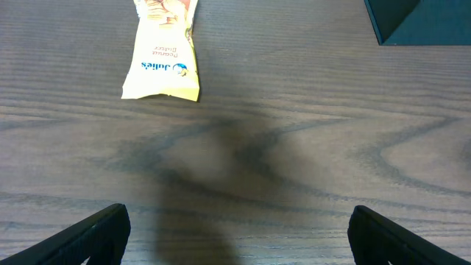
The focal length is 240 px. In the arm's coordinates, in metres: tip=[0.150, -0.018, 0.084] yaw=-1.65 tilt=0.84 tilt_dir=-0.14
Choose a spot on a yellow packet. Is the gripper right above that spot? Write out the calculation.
Yellow packet: pixel (163, 73)
Where the gripper would land: (226, 222)
Error right in the picture ≈ -0.059 m
Error up in the picture ≈ 0.119 m
Picture right, in the arm's axes = (cos(yaw), sin(yaw)) = (cos(-1.65), sin(-1.65)) = (-0.079, -0.997)
Picture up, in the arm's axes = (-sin(yaw), cos(yaw)) = (0.997, -0.079)
Move = error right × picture right + error up × picture up = -0.059 × (-0.079, -0.997) + 0.119 × (0.997, -0.079) = (0.123, 0.049) m
Target = tip + move = (0.150, -0.018) + (0.123, 0.049) = (0.273, 0.031) m
Length of the move = √(0.123² + 0.049²) = 0.132 m
Lined up (within 0.02 m)? 0.132 ≥ 0.02, so no
